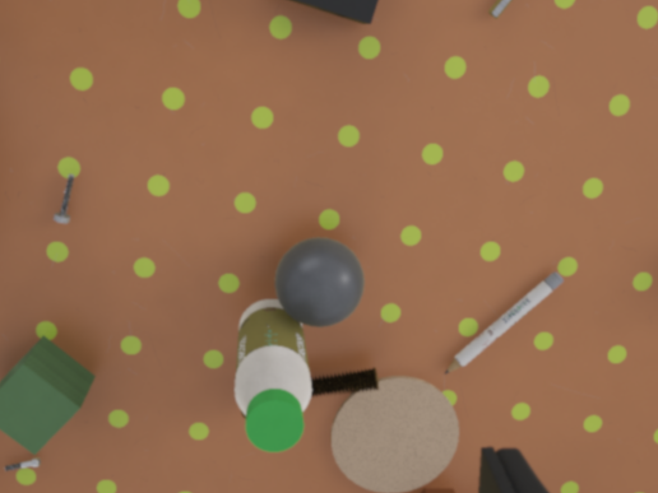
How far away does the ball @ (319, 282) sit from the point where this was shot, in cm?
Estimated at 43.9 cm.
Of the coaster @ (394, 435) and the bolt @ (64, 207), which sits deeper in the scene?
The coaster is the farther one.
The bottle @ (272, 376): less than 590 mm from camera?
Yes.
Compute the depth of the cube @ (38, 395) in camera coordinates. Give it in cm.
Around 45.5 cm.
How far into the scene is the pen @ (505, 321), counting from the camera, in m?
About 0.510 m.
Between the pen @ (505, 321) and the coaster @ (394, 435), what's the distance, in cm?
The distance is about 11.4 cm.
